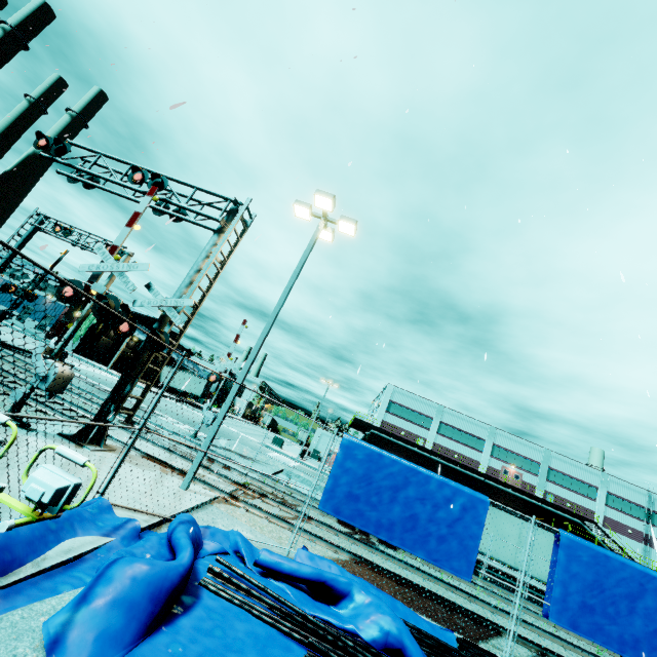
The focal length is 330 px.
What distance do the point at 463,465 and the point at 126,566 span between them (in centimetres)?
4797

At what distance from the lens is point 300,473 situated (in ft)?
81.4

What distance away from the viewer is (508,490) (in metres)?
46.2

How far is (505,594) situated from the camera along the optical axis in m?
14.4

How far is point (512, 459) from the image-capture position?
47.7 meters

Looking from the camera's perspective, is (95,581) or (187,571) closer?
(95,581)

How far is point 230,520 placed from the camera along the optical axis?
8.67 metres

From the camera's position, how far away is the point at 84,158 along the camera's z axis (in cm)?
1316

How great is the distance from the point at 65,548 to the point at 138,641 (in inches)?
68.4

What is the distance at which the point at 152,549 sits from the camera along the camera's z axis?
5301 millimetres

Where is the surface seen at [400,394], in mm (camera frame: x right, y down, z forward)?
(11202, 10248, 50844)

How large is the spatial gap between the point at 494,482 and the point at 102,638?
53351mm

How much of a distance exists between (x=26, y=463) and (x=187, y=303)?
5.16m

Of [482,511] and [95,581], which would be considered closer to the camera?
[95,581]

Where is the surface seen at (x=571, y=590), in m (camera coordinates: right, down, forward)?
(5.58, 6.03, 7.55)

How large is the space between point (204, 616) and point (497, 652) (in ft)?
25.1

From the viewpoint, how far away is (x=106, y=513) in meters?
5.66

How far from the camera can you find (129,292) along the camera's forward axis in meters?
9.05

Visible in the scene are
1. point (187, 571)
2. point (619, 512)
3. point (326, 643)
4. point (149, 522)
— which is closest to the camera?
point (187, 571)

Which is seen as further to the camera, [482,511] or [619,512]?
[619,512]

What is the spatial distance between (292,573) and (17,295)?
2805 centimetres

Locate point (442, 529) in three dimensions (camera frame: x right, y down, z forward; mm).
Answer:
(2790, 4892, 8008)

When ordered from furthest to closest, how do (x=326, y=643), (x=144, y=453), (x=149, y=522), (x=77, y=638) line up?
(x=144, y=453) > (x=149, y=522) > (x=326, y=643) > (x=77, y=638)
